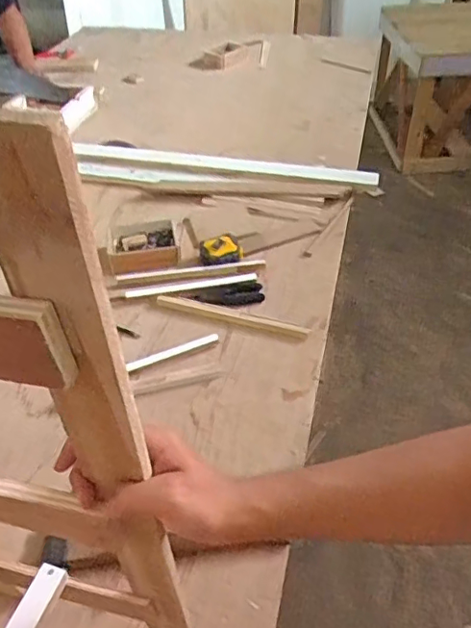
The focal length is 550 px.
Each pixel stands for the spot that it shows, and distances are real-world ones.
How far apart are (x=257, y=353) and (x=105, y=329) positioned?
0.663m

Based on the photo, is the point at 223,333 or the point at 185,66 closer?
the point at 223,333

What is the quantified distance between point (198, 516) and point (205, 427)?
471mm

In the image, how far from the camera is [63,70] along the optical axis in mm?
1928

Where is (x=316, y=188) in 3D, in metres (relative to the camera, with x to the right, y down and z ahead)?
(0.186, -0.286, 1.269)

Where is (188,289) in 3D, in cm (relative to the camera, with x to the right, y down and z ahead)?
(-8.7, -4.5, 102.9)

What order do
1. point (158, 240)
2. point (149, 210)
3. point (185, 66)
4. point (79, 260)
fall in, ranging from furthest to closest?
point (185, 66), point (149, 210), point (158, 240), point (79, 260)

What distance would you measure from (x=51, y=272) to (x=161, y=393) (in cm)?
62.0

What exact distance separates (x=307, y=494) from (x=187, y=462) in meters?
0.088

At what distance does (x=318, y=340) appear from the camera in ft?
3.084

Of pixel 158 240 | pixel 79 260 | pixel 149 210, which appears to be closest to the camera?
pixel 79 260

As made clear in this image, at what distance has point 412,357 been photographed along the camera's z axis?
1.803 metres

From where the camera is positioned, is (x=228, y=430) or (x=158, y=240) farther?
(x=158, y=240)

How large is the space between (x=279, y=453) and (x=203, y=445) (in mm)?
112

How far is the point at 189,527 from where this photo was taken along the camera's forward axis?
37.1 cm

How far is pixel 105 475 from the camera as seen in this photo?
0.375 m

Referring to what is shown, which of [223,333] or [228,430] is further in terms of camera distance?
[223,333]

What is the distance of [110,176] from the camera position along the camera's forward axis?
1.380 metres

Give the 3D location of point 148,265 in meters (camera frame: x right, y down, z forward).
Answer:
(-0.173, -0.096, 1.100)

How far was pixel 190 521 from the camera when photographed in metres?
0.368

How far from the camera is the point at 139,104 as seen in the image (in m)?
1.728

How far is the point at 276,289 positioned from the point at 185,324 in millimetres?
187

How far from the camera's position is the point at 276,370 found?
2.967ft
